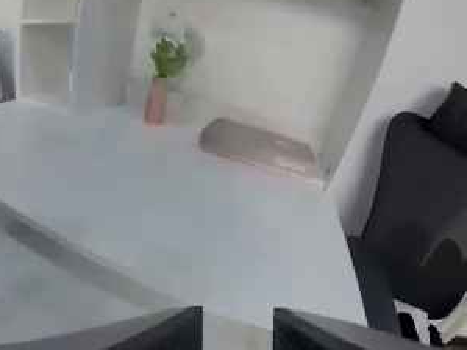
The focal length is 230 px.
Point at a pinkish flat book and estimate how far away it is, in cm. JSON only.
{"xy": [258, 146], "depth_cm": 54.5}
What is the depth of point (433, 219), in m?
0.61
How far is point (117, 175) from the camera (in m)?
0.38
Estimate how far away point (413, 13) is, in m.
0.47
